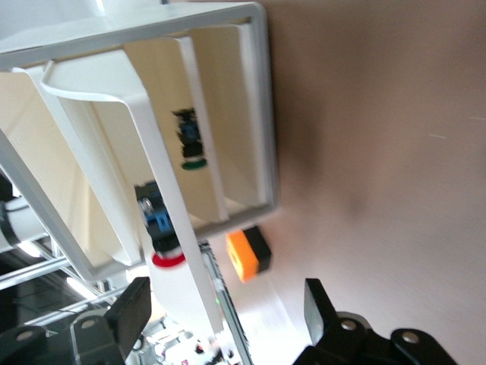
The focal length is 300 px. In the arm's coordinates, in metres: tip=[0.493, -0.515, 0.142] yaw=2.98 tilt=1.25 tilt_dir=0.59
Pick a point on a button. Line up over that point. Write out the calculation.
Button: at (159, 228)
Spot straight below the gripper: (419, 208)
Error right in the picture: about -0.130 m
Error up in the picture: about -0.081 m
Picture right, in the arm's axes = (cos(yaw), sin(yaw)) = (cos(2.98), sin(2.98)) = (-0.987, 0.161)
Picture up, in the arm's axes = (-sin(yaw), cos(yaw)) = (-0.161, -0.987)
Move = error right * picture right + error up * picture up = -0.130 * (-0.987, 0.161) + (-0.081) * (-0.161, -0.987) = (0.141, 0.059) m
Goal = tip + move = (0.493, -0.515) + (0.141, 0.059) = (0.634, -0.456) m
Length of the move = sqrt(0.141^2 + 0.059^2) = 0.153 m
Lined up before the move (within 0.02 m)? 0.153 >= 0.02, so no
